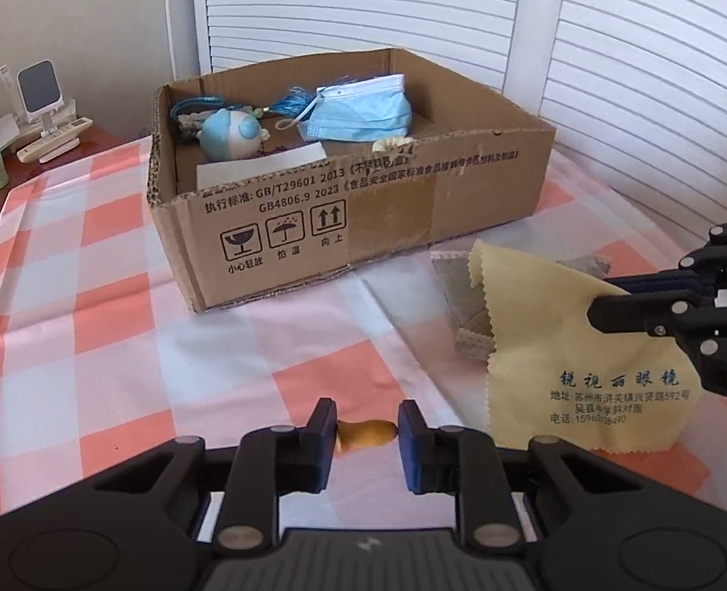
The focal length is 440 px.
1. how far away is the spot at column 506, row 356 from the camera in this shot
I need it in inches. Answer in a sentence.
The spot at column 506, row 356 appears at a camera distance of 7.6 inches.
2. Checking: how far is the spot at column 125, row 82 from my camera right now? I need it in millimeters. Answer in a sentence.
The spot at column 125, row 82 lies at roughly 800 millimeters from the camera.
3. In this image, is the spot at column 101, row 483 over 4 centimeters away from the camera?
yes
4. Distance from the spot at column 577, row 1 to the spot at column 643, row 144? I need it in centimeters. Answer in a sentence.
Taking depth into account, the spot at column 643, row 144 and the spot at column 577, row 1 are 17.5 centimeters apart.
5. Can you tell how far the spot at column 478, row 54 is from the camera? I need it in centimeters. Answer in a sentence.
The camera is separated from the spot at column 478, row 54 by 50.0 centimeters.
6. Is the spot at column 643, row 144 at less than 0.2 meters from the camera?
no
